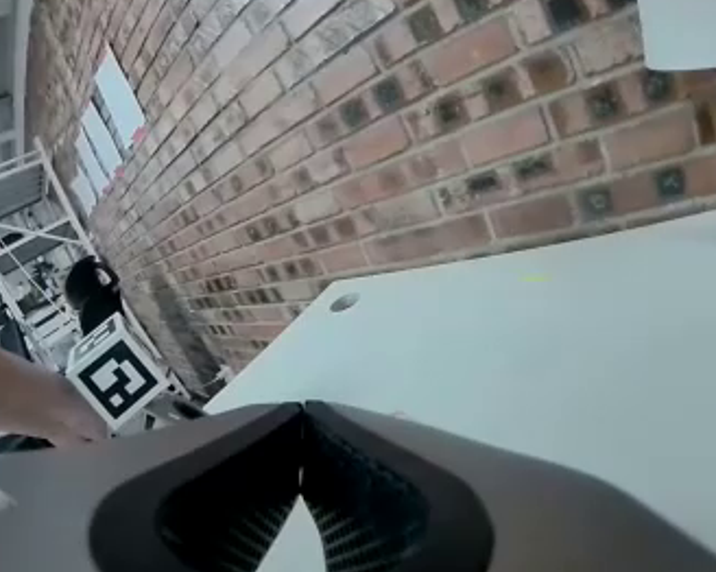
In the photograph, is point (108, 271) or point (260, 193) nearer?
point (260, 193)

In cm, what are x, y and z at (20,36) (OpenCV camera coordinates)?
(-185.7, -137.4, 92.9)

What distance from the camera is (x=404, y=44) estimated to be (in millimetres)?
390

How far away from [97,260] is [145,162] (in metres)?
0.482

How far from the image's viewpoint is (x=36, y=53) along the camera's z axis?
928 millimetres

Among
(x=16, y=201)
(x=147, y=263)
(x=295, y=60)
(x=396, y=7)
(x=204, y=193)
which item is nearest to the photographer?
(x=396, y=7)

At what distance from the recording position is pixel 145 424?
0.253 meters

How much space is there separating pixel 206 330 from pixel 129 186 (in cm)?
65.8

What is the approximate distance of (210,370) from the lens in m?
1.523

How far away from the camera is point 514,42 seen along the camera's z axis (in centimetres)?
33.1

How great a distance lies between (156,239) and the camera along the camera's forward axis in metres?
1.098

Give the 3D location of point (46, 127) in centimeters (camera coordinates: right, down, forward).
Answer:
(-180.1, -89.2, 126.6)

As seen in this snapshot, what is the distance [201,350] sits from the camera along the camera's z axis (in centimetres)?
144.5

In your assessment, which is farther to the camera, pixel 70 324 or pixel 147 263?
pixel 70 324

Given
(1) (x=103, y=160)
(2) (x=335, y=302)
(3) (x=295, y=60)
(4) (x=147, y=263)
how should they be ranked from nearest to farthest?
(3) (x=295, y=60)
(2) (x=335, y=302)
(1) (x=103, y=160)
(4) (x=147, y=263)

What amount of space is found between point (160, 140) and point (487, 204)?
856 mm

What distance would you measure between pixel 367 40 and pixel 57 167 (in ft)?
7.155

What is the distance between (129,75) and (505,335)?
3.557 ft

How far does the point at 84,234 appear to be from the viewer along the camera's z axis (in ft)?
5.251

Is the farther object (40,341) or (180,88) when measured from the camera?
(40,341)

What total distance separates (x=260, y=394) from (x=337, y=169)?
1.289ft

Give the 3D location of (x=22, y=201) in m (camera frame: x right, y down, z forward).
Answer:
(-2.569, -0.581, 1.707)

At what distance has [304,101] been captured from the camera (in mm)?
510
